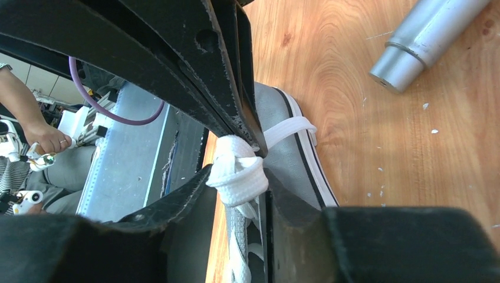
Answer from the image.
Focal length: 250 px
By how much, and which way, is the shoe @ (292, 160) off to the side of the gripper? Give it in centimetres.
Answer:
right by 3.8 centimetres
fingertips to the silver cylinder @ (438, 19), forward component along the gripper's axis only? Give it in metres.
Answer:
approximately 0.064 metres
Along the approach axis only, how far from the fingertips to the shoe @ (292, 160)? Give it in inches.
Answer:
approximately 0.8 inches
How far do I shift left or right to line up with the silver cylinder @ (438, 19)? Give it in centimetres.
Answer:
right by 11.5 centimetres
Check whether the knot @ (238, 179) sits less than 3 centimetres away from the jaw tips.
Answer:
nope
